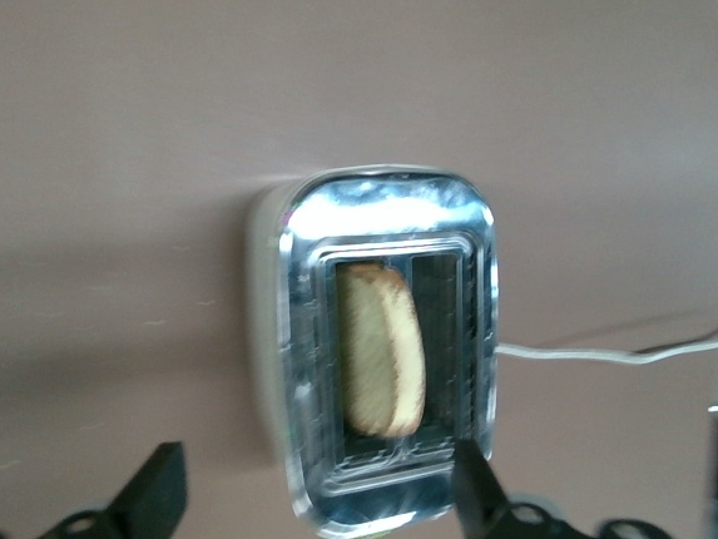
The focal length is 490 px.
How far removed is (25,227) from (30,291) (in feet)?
0.18

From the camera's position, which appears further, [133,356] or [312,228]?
[133,356]

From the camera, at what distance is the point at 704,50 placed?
0.61m

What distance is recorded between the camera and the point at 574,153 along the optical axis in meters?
0.56

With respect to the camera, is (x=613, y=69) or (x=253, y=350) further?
(x=613, y=69)

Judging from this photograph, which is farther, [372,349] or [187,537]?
[187,537]

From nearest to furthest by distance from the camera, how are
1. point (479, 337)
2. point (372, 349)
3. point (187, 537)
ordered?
point (372, 349), point (479, 337), point (187, 537)

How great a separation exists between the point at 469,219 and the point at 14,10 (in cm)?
39.4

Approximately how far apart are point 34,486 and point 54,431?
53 millimetres

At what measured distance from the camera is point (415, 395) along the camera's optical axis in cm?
27.5

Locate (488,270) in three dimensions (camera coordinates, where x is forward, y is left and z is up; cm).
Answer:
(33.5, -8.9, 0.0)

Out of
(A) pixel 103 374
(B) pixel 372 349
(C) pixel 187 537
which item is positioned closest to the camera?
(B) pixel 372 349

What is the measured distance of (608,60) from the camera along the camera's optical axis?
1.854ft

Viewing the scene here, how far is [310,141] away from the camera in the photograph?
46.8 cm

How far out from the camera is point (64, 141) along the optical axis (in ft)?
1.32

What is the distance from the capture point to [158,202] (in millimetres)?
431

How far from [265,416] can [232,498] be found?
8.9 centimetres

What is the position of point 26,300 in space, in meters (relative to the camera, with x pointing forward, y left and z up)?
(0.407, 0.284, -0.026)

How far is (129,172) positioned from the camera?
42.1 cm

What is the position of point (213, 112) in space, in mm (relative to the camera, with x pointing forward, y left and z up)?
(438, 132, 143)

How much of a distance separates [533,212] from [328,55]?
0.926 ft

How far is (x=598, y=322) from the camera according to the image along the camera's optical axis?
0.60 meters

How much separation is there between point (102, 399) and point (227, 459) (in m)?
0.13
